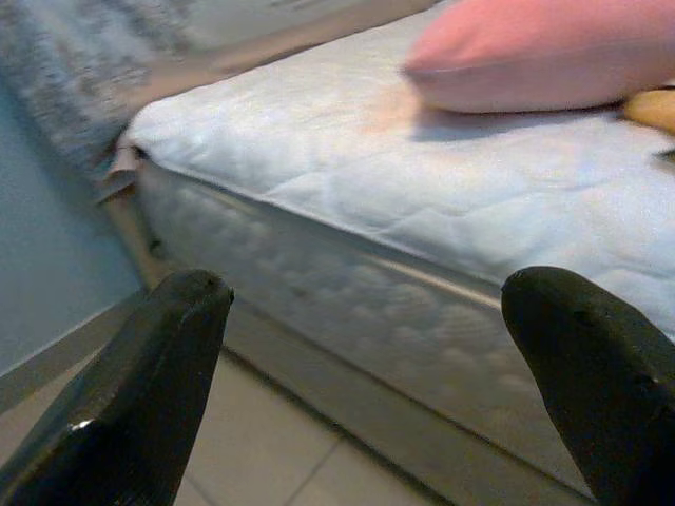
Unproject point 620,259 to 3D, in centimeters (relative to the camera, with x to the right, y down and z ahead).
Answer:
(23.4, 1.0, 35.4)

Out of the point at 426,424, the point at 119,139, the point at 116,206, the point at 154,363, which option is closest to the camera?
the point at 154,363

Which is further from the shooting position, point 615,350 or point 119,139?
point 119,139

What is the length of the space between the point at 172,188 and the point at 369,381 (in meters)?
0.498

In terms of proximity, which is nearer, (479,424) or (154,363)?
(154,363)

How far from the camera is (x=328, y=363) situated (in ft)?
2.247

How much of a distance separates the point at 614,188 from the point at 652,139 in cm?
9.8

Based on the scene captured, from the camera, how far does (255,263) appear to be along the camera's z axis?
0.686 metres

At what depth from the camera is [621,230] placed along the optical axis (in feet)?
1.200

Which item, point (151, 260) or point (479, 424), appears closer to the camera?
point (479, 424)

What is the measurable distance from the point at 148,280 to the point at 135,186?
1.077 ft

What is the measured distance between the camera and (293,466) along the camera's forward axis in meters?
0.803

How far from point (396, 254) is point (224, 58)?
2.586 feet

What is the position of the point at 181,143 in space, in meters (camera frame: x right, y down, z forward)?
(-0.276, -0.184, 0.756)

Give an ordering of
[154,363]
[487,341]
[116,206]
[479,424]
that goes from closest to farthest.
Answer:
[154,363] < [487,341] < [479,424] < [116,206]

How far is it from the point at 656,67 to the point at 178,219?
2.518ft

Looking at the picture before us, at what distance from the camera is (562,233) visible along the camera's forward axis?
0.387 metres

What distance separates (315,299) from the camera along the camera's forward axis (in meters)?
0.611

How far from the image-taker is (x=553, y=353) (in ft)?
0.276

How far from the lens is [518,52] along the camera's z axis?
48.1 cm

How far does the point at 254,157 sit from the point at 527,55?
0.384m

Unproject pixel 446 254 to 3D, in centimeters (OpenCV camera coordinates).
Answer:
(11.0, 0.7, 43.3)

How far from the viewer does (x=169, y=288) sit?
0.083 metres
